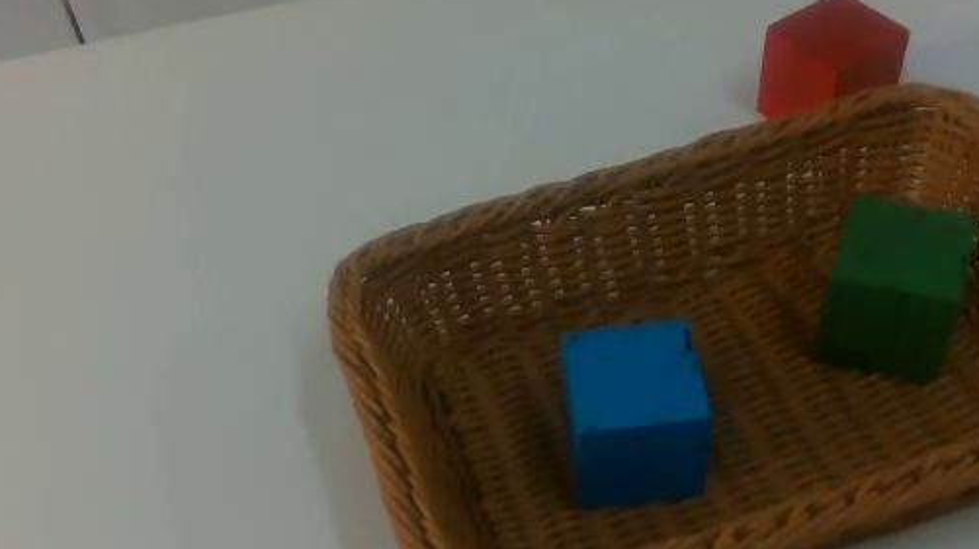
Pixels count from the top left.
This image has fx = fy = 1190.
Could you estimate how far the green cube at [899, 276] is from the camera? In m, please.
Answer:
It's roughly 0.457 m from the lens.
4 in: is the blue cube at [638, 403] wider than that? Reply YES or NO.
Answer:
NO
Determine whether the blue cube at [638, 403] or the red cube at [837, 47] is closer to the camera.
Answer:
Pretty sure it's the blue cube.
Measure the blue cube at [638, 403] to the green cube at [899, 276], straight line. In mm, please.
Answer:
My estimate is 116 mm.
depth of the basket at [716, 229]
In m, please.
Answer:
I'd estimate 0.528 m.
